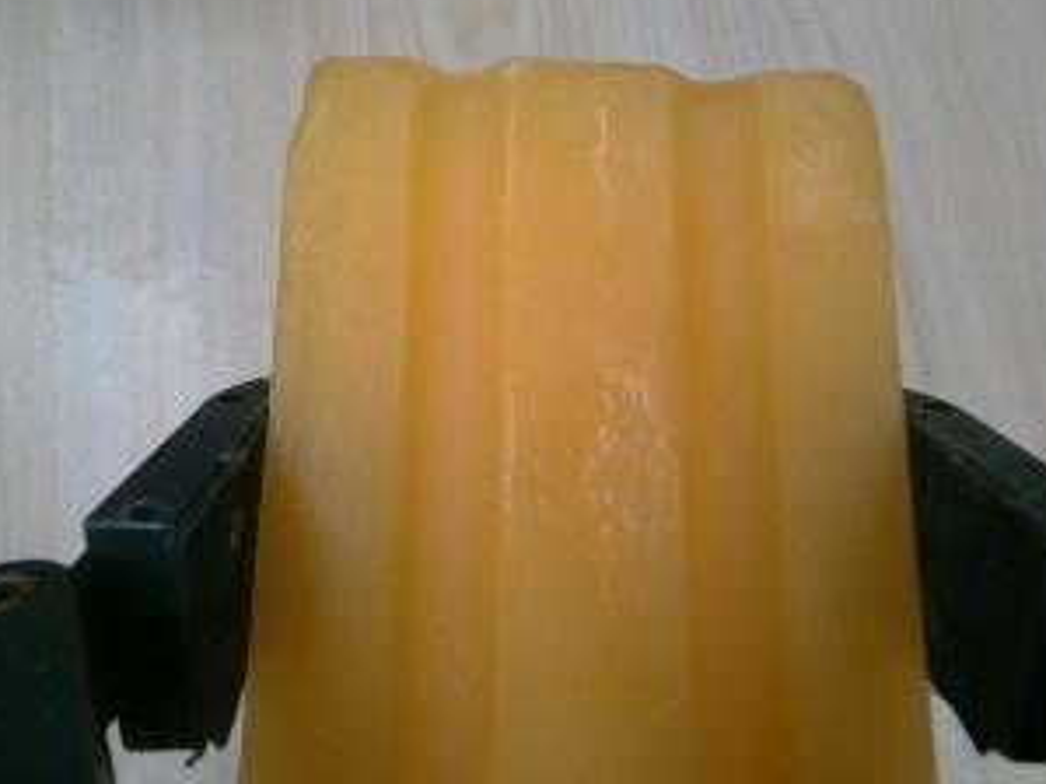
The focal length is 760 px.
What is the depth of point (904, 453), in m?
0.081
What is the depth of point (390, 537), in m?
0.078
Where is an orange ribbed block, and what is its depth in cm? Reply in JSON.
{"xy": [585, 593], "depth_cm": 7.5}
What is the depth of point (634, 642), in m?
0.074
